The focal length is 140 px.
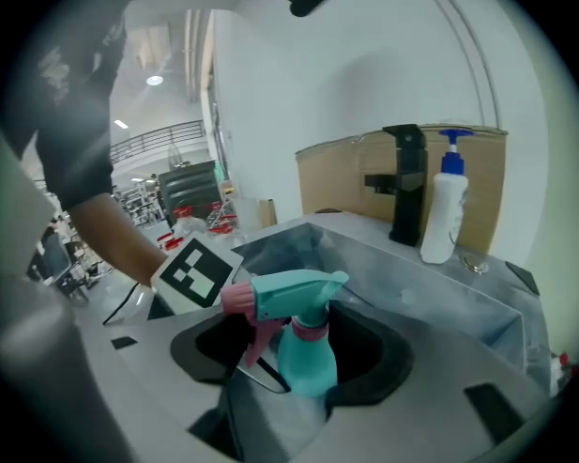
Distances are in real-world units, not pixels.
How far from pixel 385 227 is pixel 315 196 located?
30.0cm

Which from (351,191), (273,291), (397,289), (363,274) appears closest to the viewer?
(273,291)

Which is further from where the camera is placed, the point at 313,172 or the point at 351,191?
the point at 313,172

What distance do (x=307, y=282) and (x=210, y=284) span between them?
0.10 metres

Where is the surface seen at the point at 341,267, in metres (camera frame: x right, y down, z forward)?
(0.111, 0.077, 0.290)

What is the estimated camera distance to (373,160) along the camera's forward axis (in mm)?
286

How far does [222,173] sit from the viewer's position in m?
3.78

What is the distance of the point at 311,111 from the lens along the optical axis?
39.9 cm

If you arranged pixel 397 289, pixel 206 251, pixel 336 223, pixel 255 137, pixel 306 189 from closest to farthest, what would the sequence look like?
pixel 206 251 → pixel 397 289 → pixel 336 223 → pixel 306 189 → pixel 255 137

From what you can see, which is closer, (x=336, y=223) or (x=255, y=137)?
(x=336, y=223)

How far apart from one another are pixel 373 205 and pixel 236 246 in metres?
0.34

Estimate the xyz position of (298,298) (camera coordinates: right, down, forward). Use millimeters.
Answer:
(5, 37, 73)

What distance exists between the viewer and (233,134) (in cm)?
127.9

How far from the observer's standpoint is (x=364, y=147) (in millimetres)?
294

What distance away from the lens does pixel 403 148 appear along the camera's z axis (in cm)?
15.2

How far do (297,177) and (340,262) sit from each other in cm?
44.2

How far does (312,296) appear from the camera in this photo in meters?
0.07

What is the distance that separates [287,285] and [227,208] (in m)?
1.09

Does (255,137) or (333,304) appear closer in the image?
(333,304)

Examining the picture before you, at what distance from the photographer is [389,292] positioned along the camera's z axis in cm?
19.6

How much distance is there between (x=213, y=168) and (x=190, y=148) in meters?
4.45

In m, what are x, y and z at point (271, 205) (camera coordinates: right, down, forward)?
(-0.120, -0.177, 0.933)

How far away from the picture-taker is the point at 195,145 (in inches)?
150.64
